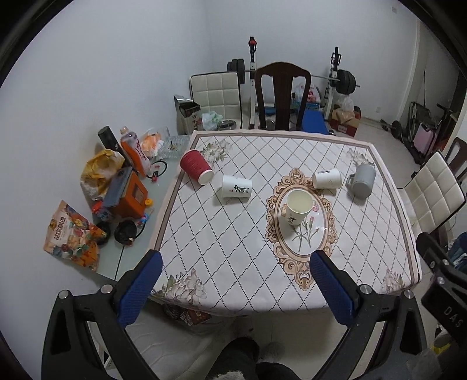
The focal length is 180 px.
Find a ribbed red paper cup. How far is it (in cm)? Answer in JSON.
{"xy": [196, 166], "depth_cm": 57.6}
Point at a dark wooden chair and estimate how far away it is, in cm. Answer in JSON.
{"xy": [281, 93], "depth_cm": 113.1}
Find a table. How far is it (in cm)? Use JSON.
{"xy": [379, 233], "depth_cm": 43.6}
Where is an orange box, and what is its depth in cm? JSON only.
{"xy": [133, 197], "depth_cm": 50.8}
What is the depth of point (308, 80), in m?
1.031
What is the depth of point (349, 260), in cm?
40.9
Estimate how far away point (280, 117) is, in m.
1.268
